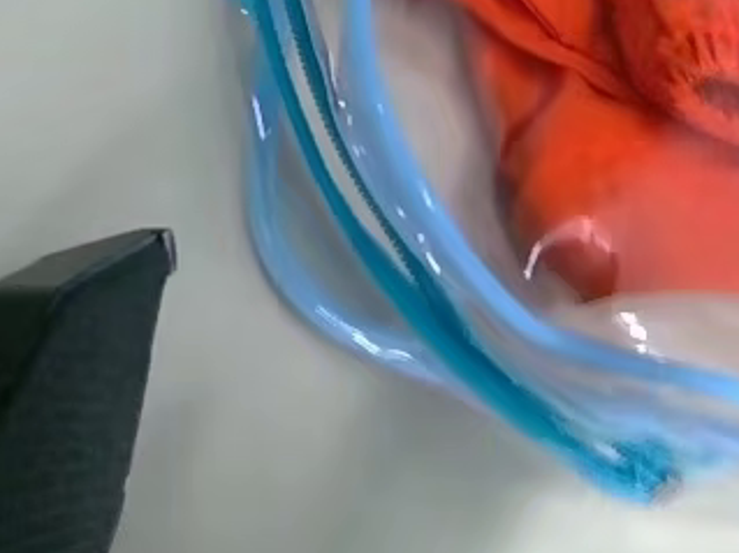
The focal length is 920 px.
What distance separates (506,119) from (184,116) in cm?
5.5

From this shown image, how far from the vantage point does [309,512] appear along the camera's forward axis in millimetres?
142

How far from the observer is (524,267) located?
15.8 centimetres

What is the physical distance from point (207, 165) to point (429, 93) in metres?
0.04

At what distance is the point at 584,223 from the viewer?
0.15m

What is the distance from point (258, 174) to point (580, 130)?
0.06 meters

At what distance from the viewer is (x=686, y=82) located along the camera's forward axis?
0.15 metres

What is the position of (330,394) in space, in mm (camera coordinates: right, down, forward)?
(-6, 18, 148)

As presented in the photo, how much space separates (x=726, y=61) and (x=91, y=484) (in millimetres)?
121

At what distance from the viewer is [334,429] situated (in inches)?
5.80

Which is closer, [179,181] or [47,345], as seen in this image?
[47,345]

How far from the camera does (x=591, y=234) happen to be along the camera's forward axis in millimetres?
153

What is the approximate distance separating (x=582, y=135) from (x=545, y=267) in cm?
2.4

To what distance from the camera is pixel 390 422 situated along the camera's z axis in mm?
151

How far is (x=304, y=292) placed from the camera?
150 mm

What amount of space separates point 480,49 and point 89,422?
4.12 inches

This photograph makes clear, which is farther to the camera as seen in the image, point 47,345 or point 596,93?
point 596,93

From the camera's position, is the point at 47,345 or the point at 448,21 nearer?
the point at 47,345

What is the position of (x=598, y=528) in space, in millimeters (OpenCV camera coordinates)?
(39, 43, 159)

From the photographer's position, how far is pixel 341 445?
0.483 ft

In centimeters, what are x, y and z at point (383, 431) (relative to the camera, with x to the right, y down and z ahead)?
(0.2, 2.5, 15.0)
